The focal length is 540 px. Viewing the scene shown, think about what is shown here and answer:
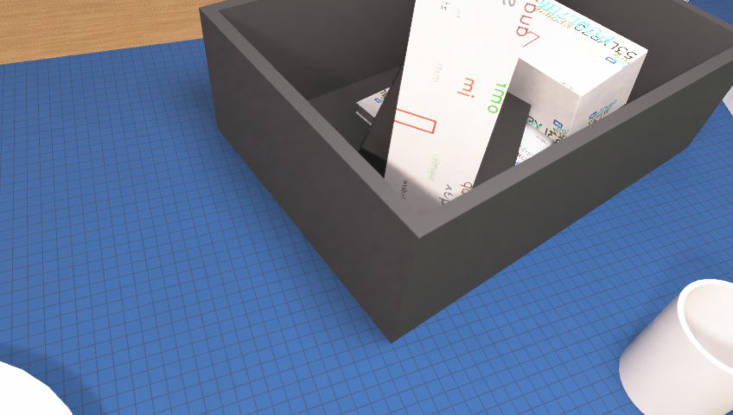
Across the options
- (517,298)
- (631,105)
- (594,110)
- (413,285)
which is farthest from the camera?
(594,110)

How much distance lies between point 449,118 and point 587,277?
0.649ft

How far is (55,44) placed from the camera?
2.12 metres

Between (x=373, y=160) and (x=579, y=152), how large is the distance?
0.14 meters

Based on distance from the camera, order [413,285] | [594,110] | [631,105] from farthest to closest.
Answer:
[594,110] > [631,105] > [413,285]

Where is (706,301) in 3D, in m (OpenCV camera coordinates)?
(0.218, 0.060, 0.349)

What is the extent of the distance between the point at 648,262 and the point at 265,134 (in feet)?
1.06

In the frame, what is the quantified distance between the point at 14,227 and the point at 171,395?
0.624 ft

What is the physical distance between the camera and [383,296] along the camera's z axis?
35.3 cm

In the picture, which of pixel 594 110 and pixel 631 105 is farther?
pixel 594 110

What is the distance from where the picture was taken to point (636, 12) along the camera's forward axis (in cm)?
51.8

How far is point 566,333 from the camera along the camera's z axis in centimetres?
39.2

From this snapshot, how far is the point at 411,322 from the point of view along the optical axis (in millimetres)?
371

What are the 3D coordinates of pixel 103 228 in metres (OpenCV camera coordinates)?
(-0.202, 0.016, 0.416)

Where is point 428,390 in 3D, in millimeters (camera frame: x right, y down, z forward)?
(40, 120, 355)

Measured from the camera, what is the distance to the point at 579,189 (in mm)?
407

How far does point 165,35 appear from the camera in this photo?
222.6cm

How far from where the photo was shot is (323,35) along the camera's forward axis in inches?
19.33

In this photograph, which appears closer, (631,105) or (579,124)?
(631,105)

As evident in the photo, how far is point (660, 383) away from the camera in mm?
335

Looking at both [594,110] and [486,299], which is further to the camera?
[594,110]

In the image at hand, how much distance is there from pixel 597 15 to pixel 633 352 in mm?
351

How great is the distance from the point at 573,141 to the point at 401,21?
0.26 metres
